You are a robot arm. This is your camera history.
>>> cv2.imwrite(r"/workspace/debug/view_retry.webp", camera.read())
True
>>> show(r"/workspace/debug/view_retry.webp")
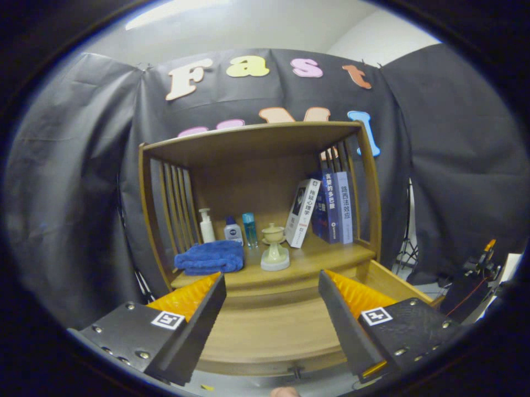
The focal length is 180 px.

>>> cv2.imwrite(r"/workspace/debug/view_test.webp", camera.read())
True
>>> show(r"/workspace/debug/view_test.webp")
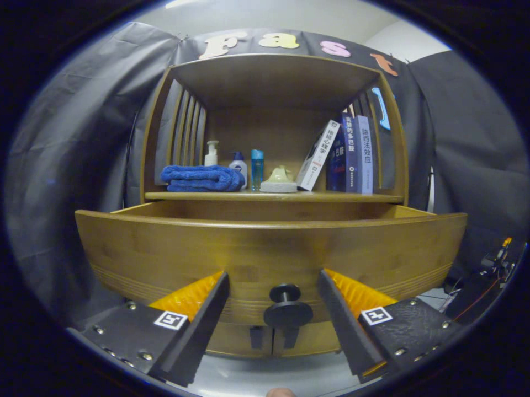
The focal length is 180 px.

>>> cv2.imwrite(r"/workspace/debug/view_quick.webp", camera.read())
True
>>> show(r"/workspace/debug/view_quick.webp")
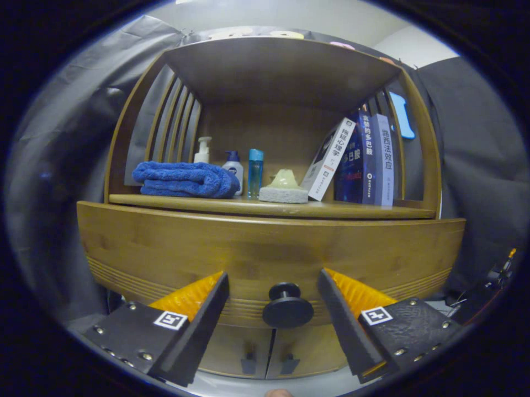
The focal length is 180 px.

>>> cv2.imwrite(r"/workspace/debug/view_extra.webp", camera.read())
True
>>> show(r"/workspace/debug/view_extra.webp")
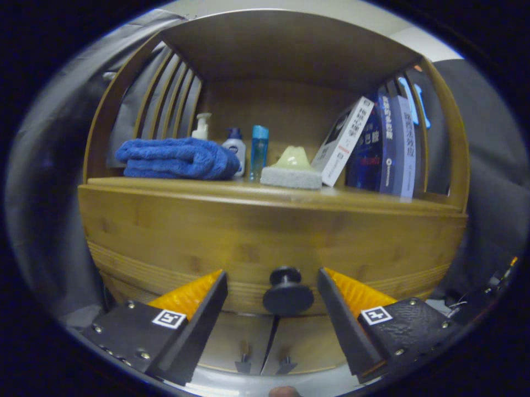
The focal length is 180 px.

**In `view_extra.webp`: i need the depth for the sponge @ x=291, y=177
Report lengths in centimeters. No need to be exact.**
It's roughly 19 cm from the lens.

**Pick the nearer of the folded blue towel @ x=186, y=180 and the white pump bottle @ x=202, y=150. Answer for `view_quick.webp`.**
Going with the folded blue towel.

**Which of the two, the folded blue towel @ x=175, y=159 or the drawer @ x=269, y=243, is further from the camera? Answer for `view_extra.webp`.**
That's the folded blue towel.

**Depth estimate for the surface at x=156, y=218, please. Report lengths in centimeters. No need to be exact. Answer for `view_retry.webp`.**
About 37 cm.

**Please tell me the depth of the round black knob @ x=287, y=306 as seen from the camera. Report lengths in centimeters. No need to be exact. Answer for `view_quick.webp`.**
The depth is 11 cm.

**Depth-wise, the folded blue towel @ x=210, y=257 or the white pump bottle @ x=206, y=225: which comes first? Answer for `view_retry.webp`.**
The folded blue towel is the nearer one.

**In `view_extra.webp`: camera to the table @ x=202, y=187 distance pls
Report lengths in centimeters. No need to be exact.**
Estimated at 15 cm.

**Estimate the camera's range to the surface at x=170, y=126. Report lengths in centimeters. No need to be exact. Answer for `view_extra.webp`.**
Roughly 35 cm.

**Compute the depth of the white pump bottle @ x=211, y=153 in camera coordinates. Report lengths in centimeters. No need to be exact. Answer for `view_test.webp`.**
I'd say 57 cm.

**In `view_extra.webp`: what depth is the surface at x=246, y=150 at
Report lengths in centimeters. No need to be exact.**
Roughly 43 cm.

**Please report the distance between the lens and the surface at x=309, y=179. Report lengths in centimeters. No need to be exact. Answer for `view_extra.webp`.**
I'd say 20 cm.

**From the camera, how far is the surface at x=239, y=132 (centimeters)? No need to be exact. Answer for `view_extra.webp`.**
42 cm.

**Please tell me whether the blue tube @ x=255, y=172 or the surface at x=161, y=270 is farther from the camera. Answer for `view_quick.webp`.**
The blue tube @ x=255, y=172 is the farther one.

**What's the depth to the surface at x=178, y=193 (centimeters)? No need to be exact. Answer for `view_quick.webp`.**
It's roughly 26 cm from the lens.

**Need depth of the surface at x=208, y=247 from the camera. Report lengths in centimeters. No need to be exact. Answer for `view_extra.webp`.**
I'd say 14 cm.

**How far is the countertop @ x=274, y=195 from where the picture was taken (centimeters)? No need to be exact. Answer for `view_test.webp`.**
Looks like 31 cm.

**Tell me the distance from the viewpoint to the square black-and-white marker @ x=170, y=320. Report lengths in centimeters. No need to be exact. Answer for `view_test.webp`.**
I'd say 6 cm.

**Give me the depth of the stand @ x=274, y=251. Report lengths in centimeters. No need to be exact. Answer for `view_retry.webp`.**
Around 44 cm.

